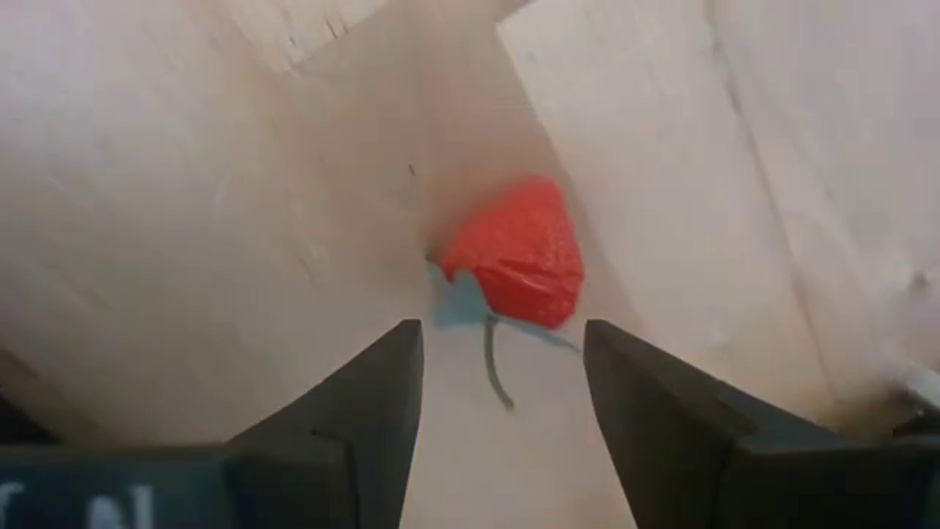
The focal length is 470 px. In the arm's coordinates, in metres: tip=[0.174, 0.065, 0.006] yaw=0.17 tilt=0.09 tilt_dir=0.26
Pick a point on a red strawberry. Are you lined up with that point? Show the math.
Red strawberry: at (514, 254)
Spot straight below the gripper: (514, 331)
Gap right in the picture ≈ -0.001 m
Gap up in the picture ≈ 0.019 m
Picture right, in the arm's axes = (cos(yaw), sin(yaw)) = (cos(0.17), sin(0.17)) = (0.986, 0.169)
Picture up, in the arm's axes = (-sin(yaw), cos(yaw)) = (-0.169, 0.986)
Move = gap right × picture right + gap up × picture up = -0.001 × (0.986, 0.169) + 0.019 × (-0.169, 0.986) = (-0.004, 0.019) m
New position = tip + move = (0.174, 0.065) + (-0.004, 0.019) = (0.170, 0.084) m
Length of the move = √((-0.004)² + 0.019²) = 0.019 m
Lined up (within 0.02 m)? 0.019 < 0.02, so yes
